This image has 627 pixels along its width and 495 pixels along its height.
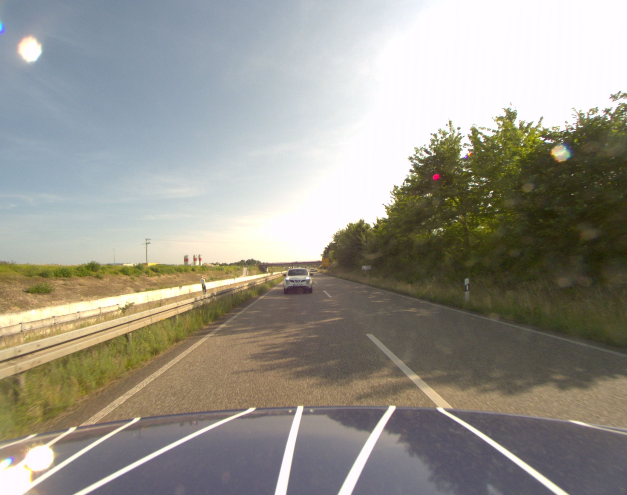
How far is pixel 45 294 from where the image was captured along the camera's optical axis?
41342 mm

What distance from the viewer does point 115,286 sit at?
5798cm

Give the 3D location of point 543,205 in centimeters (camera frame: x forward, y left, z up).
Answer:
(1031, -819, 145)

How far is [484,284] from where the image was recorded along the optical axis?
13358 mm

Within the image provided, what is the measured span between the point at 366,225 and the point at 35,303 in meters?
54.6

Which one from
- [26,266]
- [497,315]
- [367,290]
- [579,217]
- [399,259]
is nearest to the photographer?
[497,315]

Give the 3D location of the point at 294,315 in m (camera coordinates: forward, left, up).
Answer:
(9.48, 0.72, -2.42)

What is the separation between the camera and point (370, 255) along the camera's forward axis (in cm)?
3780

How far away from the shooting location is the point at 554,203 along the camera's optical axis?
986cm

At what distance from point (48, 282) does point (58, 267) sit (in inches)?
596

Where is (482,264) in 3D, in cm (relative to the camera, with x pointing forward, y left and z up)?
(1486, -892, -97)

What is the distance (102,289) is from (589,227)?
227 feet

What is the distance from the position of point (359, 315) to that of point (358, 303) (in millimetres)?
3251

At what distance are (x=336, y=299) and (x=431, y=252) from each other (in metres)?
11.4

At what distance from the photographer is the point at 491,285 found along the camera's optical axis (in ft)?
44.3

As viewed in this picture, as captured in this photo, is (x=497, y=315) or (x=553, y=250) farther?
(x=553, y=250)

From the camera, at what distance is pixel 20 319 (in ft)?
89.8

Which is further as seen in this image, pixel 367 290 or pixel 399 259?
pixel 399 259

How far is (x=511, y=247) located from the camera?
13.9 meters

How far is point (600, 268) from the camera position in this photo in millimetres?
9616

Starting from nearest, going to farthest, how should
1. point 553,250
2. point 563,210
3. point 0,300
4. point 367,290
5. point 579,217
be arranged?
point 579,217 < point 563,210 < point 553,250 < point 367,290 < point 0,300

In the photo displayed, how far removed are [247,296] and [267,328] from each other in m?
6.80

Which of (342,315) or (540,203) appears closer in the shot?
(342,315)
